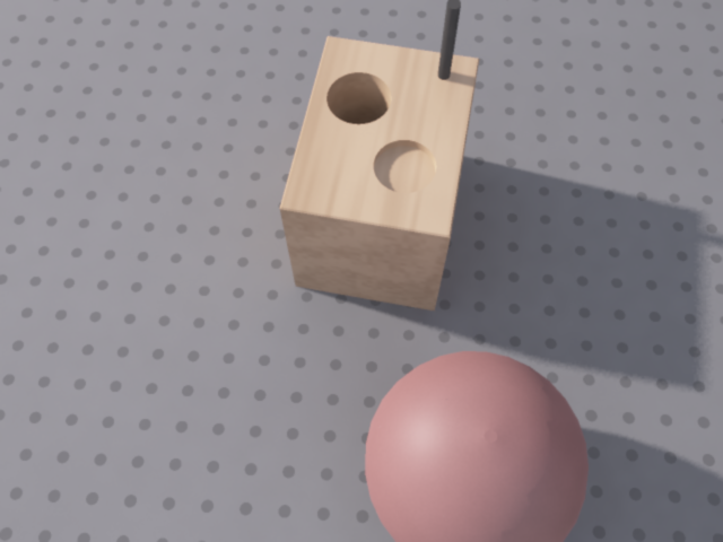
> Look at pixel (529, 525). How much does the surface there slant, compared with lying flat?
48°
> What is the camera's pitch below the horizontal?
65°
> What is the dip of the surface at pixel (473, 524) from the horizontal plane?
39°
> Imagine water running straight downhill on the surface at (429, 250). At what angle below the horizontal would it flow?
90°
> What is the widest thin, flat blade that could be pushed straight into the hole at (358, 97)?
0.022 m
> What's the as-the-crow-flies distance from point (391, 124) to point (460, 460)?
0.113 m
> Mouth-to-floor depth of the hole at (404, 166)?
0.003 m
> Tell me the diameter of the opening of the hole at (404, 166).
0.020 m
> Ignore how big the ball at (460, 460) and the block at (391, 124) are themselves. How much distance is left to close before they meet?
0.030 m
